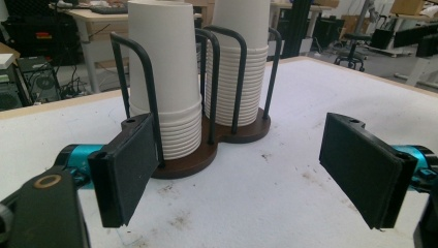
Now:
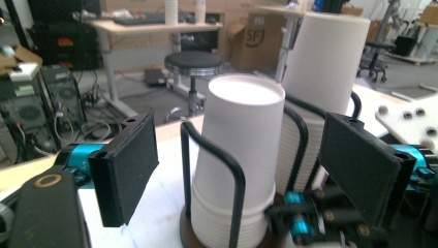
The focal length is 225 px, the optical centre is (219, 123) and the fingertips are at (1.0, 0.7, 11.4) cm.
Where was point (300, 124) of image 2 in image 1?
[213, 41]
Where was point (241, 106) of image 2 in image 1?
[152, 7]
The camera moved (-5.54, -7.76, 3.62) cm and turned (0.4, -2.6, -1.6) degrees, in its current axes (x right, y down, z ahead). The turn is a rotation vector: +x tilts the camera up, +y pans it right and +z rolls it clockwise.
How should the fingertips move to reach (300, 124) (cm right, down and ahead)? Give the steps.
Match in image 1: (213, 41)
Lens distortion: small
With the camera's turn undone = (213, 41) rotated by (-0.4, 2.6, 1.6) degrees = (225, 43)
Shift in y = 43 - 124 = -81 px
Pixels from centre = 43 - 123 = -80 px
Depth = (focal length · move down - pixels from centre · move ahead) / shift = (225 · (-7.76) - (-80) · 3.62) / (-81) = (-1746 - (-289.6)) / (-81) = -1456.4 / (-81) = 18.0 cm
Right of the camera = (x - centre x) · depth / focal length = (300 - 219) · 18.0 / 225 = 6.5 cm
Down from the camera = (y - centre y) · depth / focal length = (124 - 123) · 18.0 / 225 = 0.1 cm
From the fingertips = (right, down, depth) - fingertips = (6.5, 0.1, 18.0) - (1.0, 0.7, 11.4) = (5.5, -0.6, 6.6) cm
Is that point where the fingertips would close? no
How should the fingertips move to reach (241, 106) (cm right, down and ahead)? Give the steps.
Match in image 1: (152, 7)
Lens distortion: small
With the camera's turn undone = (152, 7) rotated by (-0.4, 2.6, 1.6) degrees = (166, 9)
Shift in y = 9 - 106 = -97 px
Pixels from centre = 9 - 123 = -114 px
Depth = (focal length · move down - pixels from centre · move ahead) / shift = (225 · (-7.76) - (-114) · 3.62) / (-97) = (-1746 - (-412.68)) / (-97) = -1333.32 / (-97) = 13.7 cm
Right of the camera = (x - centre x) · depth / focal length = (241 - 219) · 13.7 / 225 = 1.3 cm
Down from the camera = (y - centre y) · depth / focal length = (106 - 123) · 13.7 / 225 = -1.0 cm
From the fingertips = (right, down, depth) - fingertips = (1.3, -1.0, 13.7) - (1.0, 0.7, 11.4) = (0.3, -1.7, 2.3) cm
Is that point where the fingertips would close? no
